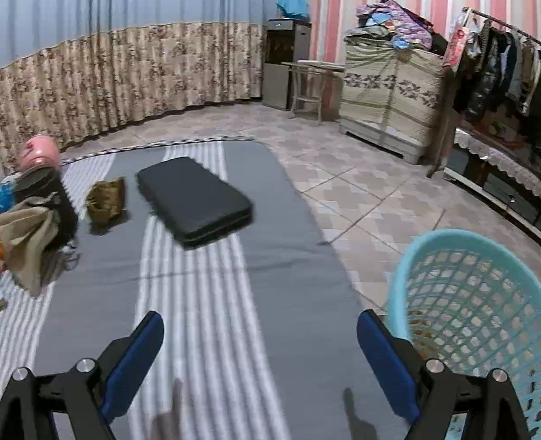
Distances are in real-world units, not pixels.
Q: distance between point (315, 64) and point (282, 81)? In the real scene, point (315, 64) and point (282, 81) are separated by 0.461 metres, point to point.
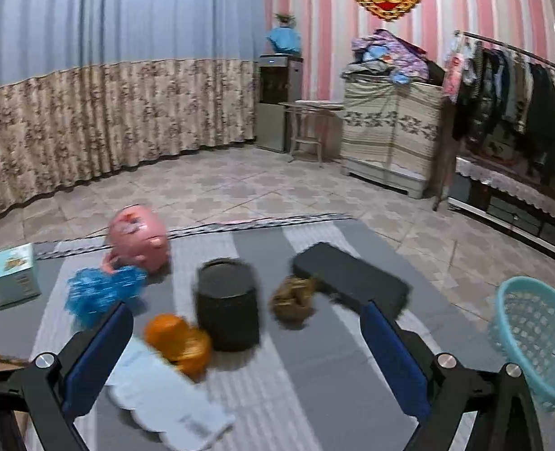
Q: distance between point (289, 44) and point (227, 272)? In the real scene, point (289, 44) and point (227, 272) are separated by 2.850 metres, point to point.
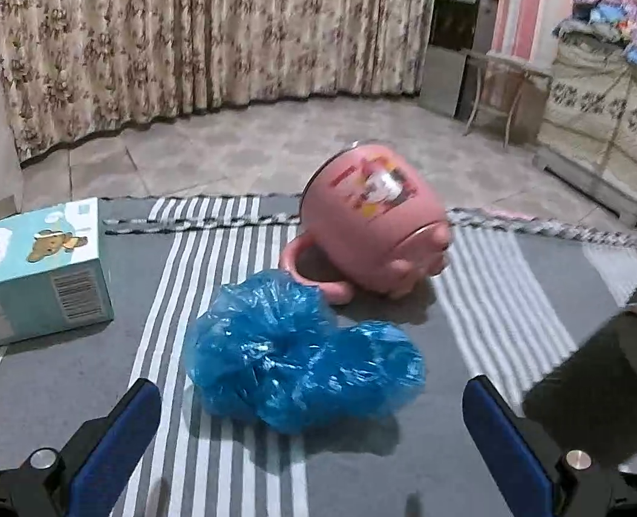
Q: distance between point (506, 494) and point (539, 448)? In the real scene, point (506, 494) and point (539, 448) are separated by 0.015 metres, point to point.
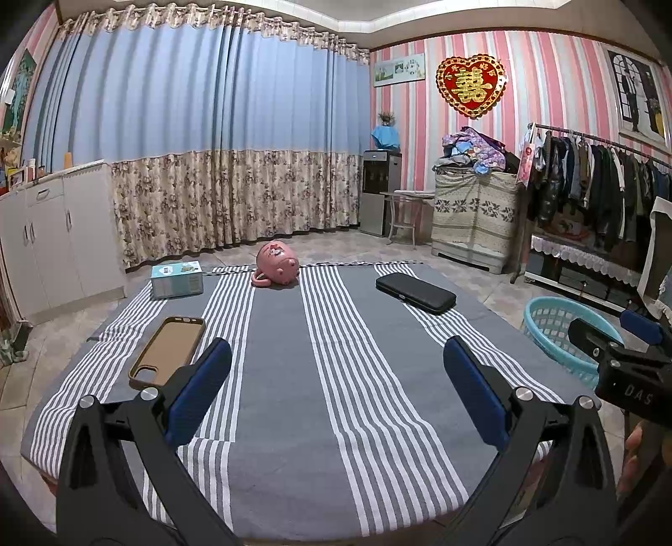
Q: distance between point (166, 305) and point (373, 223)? In the real scene, point (166, 305) and point (373, 223) are separated by 2.847 metres, point to point.
